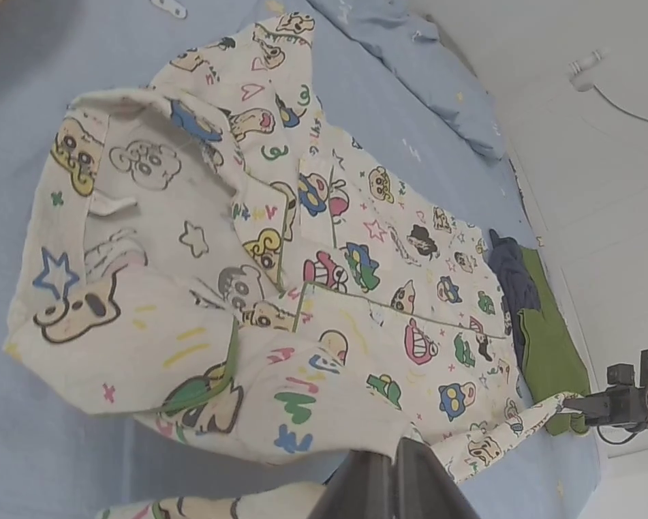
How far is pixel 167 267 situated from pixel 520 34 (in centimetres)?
196.0

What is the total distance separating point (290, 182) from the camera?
29.0 centimetres

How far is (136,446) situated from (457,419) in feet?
1.050

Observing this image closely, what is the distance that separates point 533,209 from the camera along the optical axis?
1.101 meters

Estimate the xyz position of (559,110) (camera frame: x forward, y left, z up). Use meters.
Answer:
(1.112, -0.899, 0.591)

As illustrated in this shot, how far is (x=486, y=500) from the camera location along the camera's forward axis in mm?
327

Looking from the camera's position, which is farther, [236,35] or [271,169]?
[236,35]

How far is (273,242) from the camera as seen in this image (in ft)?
0.858

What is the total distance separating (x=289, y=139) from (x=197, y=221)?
5.67 inches

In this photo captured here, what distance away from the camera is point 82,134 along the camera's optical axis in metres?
0.188

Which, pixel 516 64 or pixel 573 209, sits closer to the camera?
pixel 573 209

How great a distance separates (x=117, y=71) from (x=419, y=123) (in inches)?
21.64

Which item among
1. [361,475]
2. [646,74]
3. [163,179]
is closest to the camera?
[361,475]

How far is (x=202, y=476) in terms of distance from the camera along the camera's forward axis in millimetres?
178

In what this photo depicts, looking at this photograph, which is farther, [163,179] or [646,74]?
[646,74]

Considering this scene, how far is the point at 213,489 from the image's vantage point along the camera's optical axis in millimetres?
178

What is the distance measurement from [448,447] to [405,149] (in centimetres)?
43.9

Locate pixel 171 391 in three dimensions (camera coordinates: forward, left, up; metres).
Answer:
(0.111, 0.052, -0.043)

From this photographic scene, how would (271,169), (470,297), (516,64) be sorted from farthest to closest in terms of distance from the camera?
(516,64) > (470,297) > (271,169)

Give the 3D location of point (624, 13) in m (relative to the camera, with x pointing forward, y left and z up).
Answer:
(0.945, -1.214, 1.064)

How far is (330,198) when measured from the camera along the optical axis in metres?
0.355

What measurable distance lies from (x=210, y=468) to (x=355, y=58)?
23.77 inches

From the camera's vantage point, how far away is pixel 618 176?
2.889 ft
